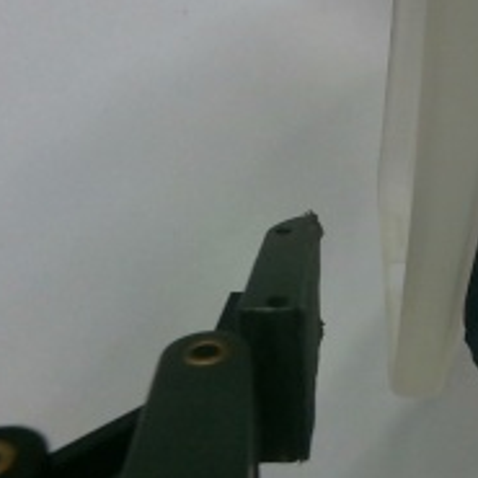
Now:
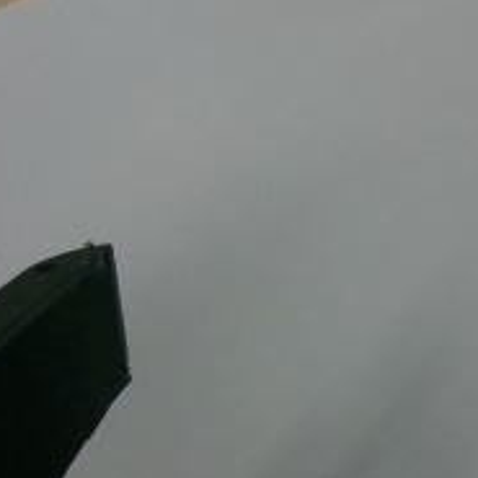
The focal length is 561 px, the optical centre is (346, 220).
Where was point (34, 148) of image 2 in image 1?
out of view
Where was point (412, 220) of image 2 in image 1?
hidden
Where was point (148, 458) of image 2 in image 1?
out of view
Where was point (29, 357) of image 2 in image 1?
on the gripper
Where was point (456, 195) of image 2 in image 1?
hidden
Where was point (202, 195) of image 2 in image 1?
out of view
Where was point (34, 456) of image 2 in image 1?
on the gripper
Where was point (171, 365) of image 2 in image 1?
out of view
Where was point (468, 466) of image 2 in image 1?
out of view
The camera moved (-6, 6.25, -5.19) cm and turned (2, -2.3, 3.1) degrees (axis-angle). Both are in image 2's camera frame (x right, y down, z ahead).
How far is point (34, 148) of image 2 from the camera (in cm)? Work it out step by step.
Same point in image 1: out of view, so can't triangulate
Depth by eye ≈ 24.9 cm
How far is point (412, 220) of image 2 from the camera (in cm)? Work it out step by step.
Same point in image 1: hidden, so can't triangulate
Depth by eye ≈ 22.1 cm
